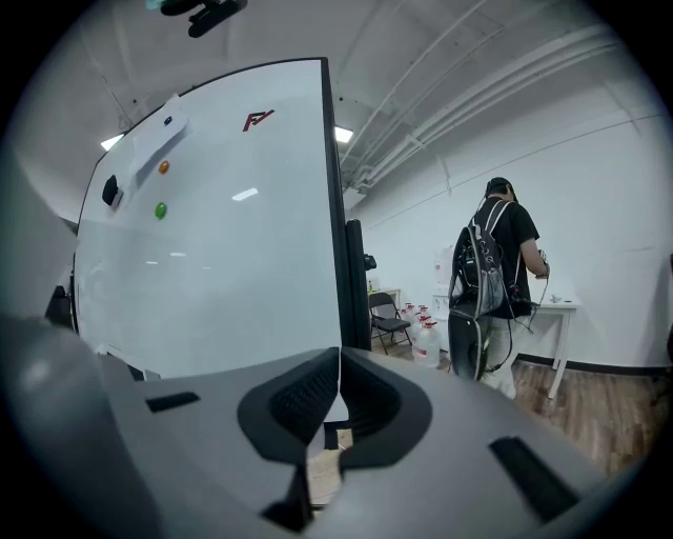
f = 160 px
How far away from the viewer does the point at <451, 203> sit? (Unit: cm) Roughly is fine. 187
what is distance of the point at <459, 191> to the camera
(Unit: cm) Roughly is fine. 174
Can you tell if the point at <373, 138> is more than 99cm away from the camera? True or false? True.
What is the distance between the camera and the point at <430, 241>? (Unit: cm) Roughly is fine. 224
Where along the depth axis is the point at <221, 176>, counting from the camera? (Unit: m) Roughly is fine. 0.22
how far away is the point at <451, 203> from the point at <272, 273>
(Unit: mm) 2542
